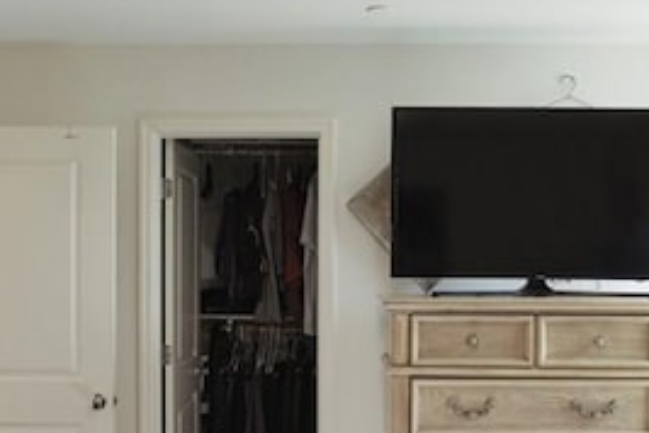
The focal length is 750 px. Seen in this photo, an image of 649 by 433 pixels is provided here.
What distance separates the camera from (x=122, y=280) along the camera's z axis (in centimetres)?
322

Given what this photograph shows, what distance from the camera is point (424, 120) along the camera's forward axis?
2914 mm

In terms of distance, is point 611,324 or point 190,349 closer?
point 611,324

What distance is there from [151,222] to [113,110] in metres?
0.51

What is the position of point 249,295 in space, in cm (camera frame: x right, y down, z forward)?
(-40, 43, 404)

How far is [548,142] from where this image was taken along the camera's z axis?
9.47 ft

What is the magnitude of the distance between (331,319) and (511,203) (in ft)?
2.88

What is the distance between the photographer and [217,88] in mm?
3255

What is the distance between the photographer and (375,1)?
269cm

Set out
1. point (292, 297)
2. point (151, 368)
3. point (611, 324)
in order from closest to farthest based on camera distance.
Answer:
point (611, 324), point (151, 368), point (292, 297)

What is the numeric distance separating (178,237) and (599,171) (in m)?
1.85

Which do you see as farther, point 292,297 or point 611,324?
point 292,297

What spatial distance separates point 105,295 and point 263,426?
1312mm

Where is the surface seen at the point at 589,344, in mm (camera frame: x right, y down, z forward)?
(974, 471, 2696)

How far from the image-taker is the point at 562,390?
8.78 ft

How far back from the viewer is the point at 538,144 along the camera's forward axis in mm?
2890

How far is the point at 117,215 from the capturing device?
3232mm

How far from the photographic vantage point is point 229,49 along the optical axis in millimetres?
3256

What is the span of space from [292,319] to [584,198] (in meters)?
1.78

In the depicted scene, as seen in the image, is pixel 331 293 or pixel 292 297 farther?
pixel 292 297

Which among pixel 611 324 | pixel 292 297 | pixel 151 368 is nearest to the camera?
pixel 611 324

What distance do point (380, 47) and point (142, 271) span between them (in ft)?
4.55

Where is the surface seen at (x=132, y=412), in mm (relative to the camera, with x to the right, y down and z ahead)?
(-823, 847, 3189)
